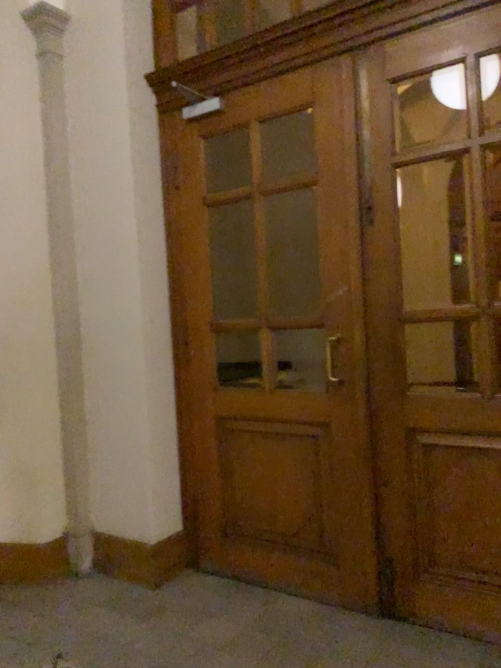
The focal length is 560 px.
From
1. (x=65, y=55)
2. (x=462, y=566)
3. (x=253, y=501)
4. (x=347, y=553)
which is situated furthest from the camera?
(x=65, y=55)

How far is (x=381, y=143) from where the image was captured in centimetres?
255

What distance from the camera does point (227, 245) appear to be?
311cm

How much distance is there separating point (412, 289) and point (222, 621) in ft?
5.87

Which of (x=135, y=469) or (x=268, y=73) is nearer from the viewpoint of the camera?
(x=268, y=73)

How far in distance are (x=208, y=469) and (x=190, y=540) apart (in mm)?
431

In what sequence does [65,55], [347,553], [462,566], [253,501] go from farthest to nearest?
[65,55] → [253,501] → [347,553] → [462,566]

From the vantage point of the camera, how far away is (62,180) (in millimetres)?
3270

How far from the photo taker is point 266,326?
2859 millimetres

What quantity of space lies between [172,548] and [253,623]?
73 centimetres

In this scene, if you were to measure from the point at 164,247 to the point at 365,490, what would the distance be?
1732mm

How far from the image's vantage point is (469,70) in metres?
2.31

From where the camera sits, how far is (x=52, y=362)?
328cm

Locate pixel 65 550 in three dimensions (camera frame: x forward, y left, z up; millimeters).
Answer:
(3273, 1078, -1311)

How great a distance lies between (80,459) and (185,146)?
76.6 inches

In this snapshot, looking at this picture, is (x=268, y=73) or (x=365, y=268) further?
(x=268, y=73)

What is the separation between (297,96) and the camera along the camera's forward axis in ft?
9.14

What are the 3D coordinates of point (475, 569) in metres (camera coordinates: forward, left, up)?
(2.41, -0.97, -1.04)

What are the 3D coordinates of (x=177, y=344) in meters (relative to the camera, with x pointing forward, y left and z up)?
(3.29, 0.42, -0.10)

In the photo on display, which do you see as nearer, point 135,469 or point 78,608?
point 78,608

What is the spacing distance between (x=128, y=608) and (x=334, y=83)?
277cm

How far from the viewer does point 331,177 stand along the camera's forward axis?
268 centimetres

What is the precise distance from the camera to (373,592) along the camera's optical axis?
2.62 metres
